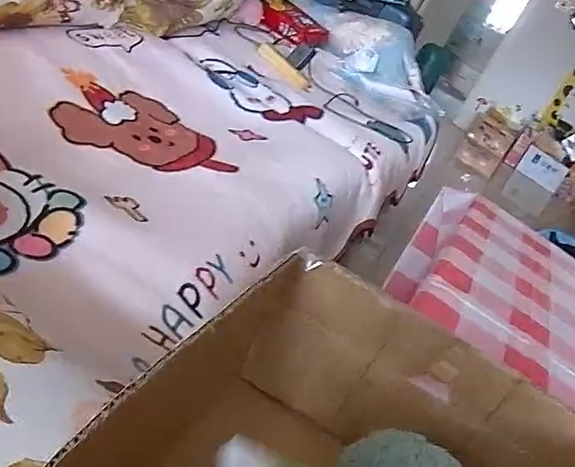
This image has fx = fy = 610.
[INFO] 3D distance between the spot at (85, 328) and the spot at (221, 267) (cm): 18
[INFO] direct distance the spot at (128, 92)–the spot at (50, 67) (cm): 14
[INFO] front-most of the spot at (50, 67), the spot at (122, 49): spot at (50, 67)
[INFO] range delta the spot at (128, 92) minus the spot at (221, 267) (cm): 32
